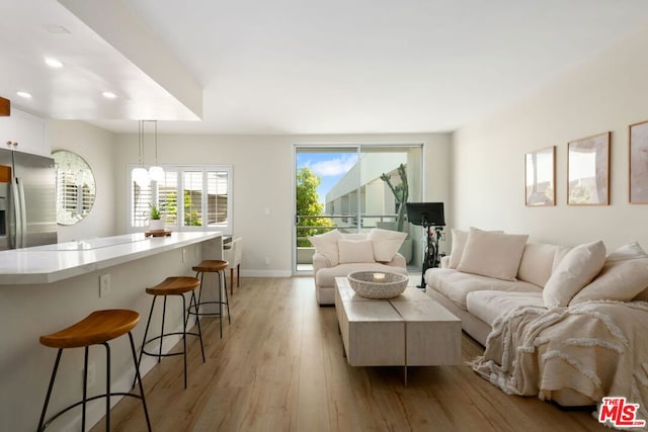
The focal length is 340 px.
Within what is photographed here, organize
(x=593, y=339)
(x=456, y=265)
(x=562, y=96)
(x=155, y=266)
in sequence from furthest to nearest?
1. (x=456, y=265)
2. (x=562, y=96)
3. (x=155, y=266)
4. (x=593, y=339)

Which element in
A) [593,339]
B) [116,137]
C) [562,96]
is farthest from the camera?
[116,137]

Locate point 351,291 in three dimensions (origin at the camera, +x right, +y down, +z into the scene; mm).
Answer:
(253, 689, 3045)

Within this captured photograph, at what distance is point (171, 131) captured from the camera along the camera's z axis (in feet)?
18.9

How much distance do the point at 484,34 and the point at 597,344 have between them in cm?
231

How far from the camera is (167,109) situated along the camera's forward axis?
11.5ft

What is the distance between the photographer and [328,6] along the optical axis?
90.4 inches

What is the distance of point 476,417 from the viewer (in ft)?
6.25

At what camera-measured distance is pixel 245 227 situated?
6.05 m

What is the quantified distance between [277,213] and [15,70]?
3.94m

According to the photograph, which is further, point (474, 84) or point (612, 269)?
point (474, 84)

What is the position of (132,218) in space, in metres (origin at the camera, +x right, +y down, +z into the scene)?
(-3.46, 0.04, 6.04)

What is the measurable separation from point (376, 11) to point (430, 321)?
2.17m

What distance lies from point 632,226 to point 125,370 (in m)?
3.85

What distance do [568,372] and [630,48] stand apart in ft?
8.28

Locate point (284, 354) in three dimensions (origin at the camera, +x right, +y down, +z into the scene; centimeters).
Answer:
(-33, 114, 275)

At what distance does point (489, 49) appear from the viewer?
9.48ft

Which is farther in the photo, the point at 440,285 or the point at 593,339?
the point at 440,285

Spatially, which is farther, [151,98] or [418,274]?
[418,274]

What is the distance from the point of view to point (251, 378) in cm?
235

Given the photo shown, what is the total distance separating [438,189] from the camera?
19.7 feet

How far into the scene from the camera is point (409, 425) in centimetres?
183

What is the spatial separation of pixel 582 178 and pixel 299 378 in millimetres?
3028
